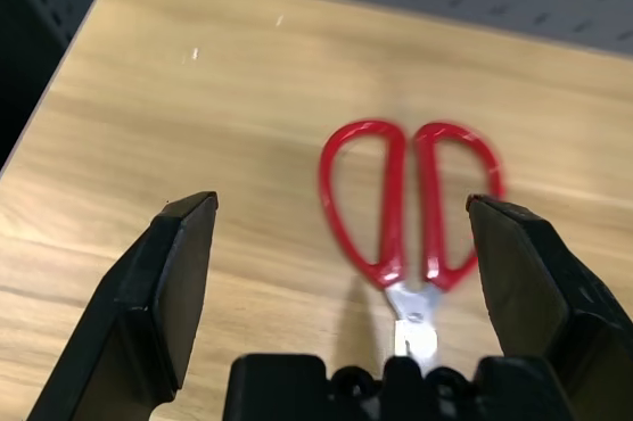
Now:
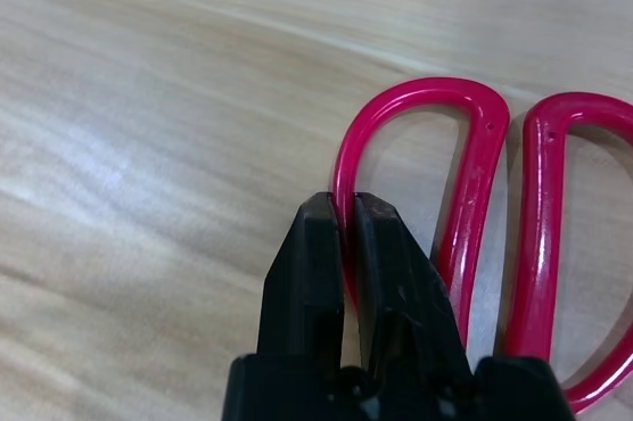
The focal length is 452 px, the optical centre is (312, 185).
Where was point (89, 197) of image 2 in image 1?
hidden
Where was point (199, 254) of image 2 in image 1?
[244, 277]
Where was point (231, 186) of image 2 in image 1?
[257, 233]
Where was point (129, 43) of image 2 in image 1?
[172, 150]
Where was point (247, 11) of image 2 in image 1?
[248, 125]
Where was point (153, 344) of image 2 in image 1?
[224, 335]
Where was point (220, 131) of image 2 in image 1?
[244, 200]
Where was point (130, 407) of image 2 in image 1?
[216, 376]
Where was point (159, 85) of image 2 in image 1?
[198, 175]
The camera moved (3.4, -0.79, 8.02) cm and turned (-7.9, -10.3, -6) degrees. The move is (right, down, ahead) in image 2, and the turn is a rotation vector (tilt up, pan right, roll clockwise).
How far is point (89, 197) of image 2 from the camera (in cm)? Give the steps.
Same point in image 1: hidden, so can't triangulate
Depth ≈ 12.9 cm
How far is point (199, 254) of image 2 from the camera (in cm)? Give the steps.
Same point in image 1: (244, 277)
Lens distortion: small
Without the rotation = (244, 277) rotated by (7.9, 10.3, 6) degrees = (320, 210)
Shift in x = 320 - 199 = 121 px
Pixels from centre = 320 - 312 = 8 px
Depth = (focal length * move right - pixels from centre * move ahead) / shift = (452 * 3.4 - 8 * 8.02) / 121 = (1536.8 - 64.16) / 121 = 1472.64 / 121 = 12.2 cm
